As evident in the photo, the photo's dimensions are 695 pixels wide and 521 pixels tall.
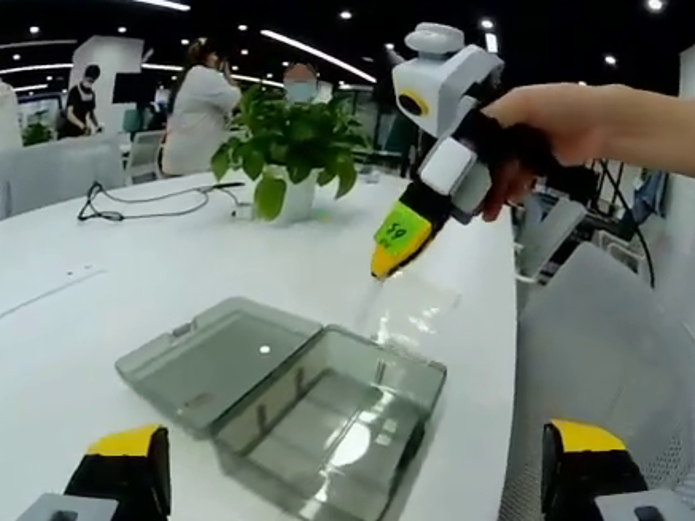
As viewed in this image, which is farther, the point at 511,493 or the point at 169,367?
the point at 169,367

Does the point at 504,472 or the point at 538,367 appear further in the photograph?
the point at 538,367

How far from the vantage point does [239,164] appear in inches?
25.73

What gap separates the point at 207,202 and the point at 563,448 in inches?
35.26

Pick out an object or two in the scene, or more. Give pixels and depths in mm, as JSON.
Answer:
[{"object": "divider", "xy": [412, 321], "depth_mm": 415}, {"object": "box", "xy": [314, 412], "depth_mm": 253}]

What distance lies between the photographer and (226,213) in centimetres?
74.6

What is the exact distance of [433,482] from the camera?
0.651ft

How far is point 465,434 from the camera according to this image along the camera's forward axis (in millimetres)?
245

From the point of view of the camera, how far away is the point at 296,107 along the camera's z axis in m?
0.65

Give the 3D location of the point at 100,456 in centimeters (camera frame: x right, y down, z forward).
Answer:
(-6.7, 5.1, 6.0)

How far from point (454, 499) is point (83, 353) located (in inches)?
14.19

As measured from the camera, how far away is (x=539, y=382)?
0.983ft

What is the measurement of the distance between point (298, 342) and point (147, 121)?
370.8 cm

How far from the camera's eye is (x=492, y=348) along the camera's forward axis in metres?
0.38

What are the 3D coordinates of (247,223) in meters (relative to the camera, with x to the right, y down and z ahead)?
(-0.215, -0.082, 0.696)

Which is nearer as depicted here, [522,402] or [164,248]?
[522,402]

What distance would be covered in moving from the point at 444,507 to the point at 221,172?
65.5 centimetres

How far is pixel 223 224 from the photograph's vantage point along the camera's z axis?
2.202ft
